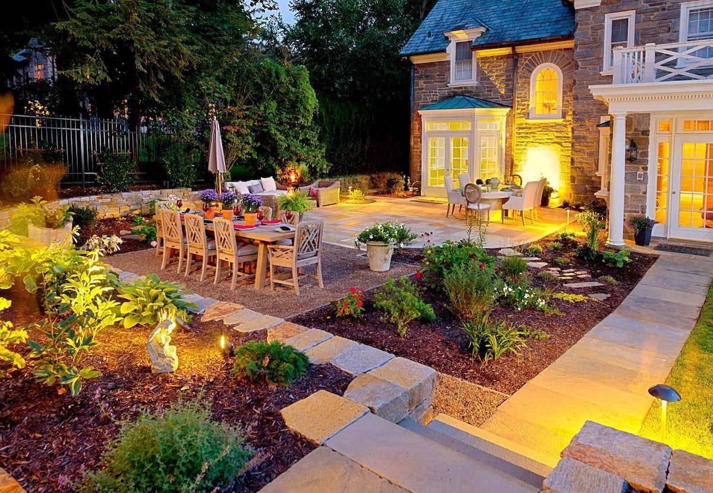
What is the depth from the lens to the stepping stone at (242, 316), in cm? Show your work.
Edge pixels: (223, 324), (256, 312)
Actual span across the line of sight ≈ 33.8 cm
Span in the image = √((256 − 223)² + (324 − 312)²) = 35 px
Focal length ≈ 530 px
Depth = focal length × actual span / span in the image = 530 × 33.8 / 35 = 511.8 cm
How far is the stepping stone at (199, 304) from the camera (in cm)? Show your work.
Edge pixels: (183, 295), (214, 304)
Actual span across the line of sight ≈ 34.1 cm
Span in the image = √((214 − 183)² + (304 − 295)²) = 32 px
Depth = focal length × actual span / span in the image = 530 × 34.1 / 32 = 564.8 cm
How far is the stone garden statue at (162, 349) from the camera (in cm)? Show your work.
Edge pixels: (162, 320), (165, 373)
Actual span across the line of sight ≈ 36.9 cm
Span in the image = √((165 − 162)² + (373 − 320)²) = 53 px
Depth = focal length × actual span / span in the image = 530 × 36.9 / 53 = 369.0 cm
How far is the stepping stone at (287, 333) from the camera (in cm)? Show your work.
Edge pixels: (268, 341), (302, 325)
Actual span across the line of sight ≈ 32.6 cm
Span in the image = √((302 − 268)² + (341 − 325)²) = 38 px
Depth = focal length × actual span / span in the image = 530 × 32.6 / 38 = 454.7 cm
